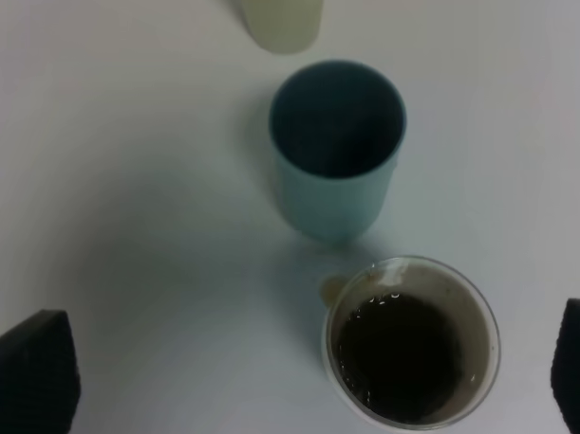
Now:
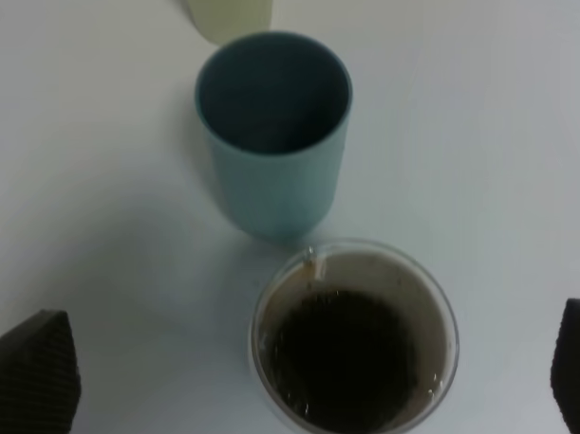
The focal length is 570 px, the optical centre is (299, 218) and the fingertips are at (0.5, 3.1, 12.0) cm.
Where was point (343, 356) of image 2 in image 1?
[396, 351]
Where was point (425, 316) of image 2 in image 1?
[471, 320]
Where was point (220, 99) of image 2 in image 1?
[287, 119]
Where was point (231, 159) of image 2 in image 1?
[298, 180]
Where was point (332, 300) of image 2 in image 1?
[386, 302]
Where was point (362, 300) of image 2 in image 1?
[413, 302]
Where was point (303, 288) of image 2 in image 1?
[362, 293]
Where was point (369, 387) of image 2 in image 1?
[419, 377]
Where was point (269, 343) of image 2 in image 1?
[335, 341]
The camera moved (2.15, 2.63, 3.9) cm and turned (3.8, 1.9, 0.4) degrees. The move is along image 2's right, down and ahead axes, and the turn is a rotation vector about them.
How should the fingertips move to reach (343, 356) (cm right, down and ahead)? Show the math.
In image 1: (396, 351)
Lens distortion: small
With the camera's turn undone = (396, 351) rotated by (-3.8, -1.9, -0.4) degrees = (379, 390)
Shift in x = 379 - 343 = 36 px
Pixels from centre = 379 - 299 = 80 px
Depth = (focal length × move right - pixels from centre × move ahead) / shift = (570 × 2.15 - 80 × 3.9) / 36 = (1225.5 - 312) / 36 = 913.5 / 36 = 25.4 cm
Right of the camera = (x - centre x) × depth / focal length = (343 - 299) × 25.4 / 570 = 2.0 cm
Down from the camera = (y - centre y) × depth / focal length = (356 - 218) × 25.4 / 570 = 6.1 cm
Offset = (right, down, depth) - fingertips = (2.0, 6.1, 25.4) - (0.5, 3.1, 12.0) = (1.5, 3.0, 13.4) cm
Would closing now pinch that exact spot? no
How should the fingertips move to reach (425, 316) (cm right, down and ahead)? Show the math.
In image 1: (471, 320)
Lens distortion: small
With the camera's turn undone = (471, 320) rotated by (-3.8, -1.9, -0.4) degrees = (454, 357)
Shift in y = 357 - 316 = 41 px
Pixels from centre = 357 - 218 = 139 px
Depth = (focal length × move down - pixels from centre × move ahead) / shift = (570 × 2.63 - 139 × 3.9) / 41 = (1499.1 - 542.1) / 41 = 957 / 41 = 23.3 cm
Right of the camera = (x - centre x) × depth / focal length = (425 - 299) × 23.3 / 570 = 5.2 cm
Down from the camera = (y - centre y) × depth / focal length = (316 - 218) × 23.3 / 570 = 4.0 cm
Offset = (right, down, depth) - fingertips = (5.2, 4.0, 23.3) - (0.5, 3.1, 12.0) = (4.7, 0.9, 11.3) cm
Would closing now pinch that exact spot? no
